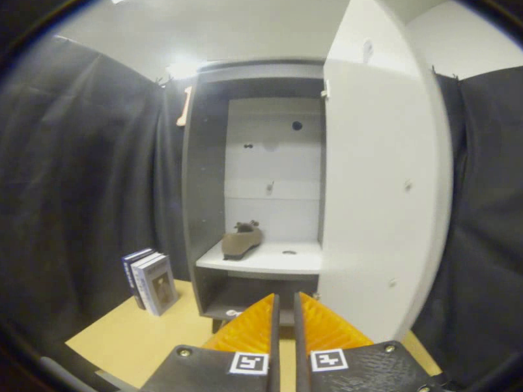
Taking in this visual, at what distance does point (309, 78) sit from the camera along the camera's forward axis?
1.590 ft

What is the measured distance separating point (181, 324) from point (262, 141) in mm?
824

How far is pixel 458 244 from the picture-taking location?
0.675 meters

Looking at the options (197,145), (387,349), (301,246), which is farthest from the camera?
(301,246)

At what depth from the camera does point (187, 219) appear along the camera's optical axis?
1.588 ft

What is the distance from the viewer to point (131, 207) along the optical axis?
95.3cm

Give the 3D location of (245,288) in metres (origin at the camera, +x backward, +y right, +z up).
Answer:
(-0.692, -0.066, -0.372)

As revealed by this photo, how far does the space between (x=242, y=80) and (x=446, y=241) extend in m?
1.196

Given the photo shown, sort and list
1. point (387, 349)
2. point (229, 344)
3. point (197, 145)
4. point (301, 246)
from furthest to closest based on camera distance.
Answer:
point (301, 246) → point (197, 145) → point (229, 344) → point (387, 349)

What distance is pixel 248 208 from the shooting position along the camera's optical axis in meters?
0.780

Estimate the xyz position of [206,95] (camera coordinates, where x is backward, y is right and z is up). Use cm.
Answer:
(-52.7, -16.0, 32.5)

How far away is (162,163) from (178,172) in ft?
0.449

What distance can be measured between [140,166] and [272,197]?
75.7cm

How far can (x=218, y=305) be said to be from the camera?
1.860ft

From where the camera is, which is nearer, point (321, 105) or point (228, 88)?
point (228, 88)

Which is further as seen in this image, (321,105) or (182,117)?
(182,117)

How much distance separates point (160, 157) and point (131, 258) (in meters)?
0.678

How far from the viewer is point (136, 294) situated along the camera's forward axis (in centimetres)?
61.7

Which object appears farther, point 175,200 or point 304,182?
point 175,200

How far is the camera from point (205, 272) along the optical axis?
568mm

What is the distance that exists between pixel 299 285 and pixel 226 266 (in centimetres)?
34.7

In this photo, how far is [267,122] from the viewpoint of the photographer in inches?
30.07

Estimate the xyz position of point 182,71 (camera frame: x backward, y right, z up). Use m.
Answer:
(-1.059, -0.524, 0.901)
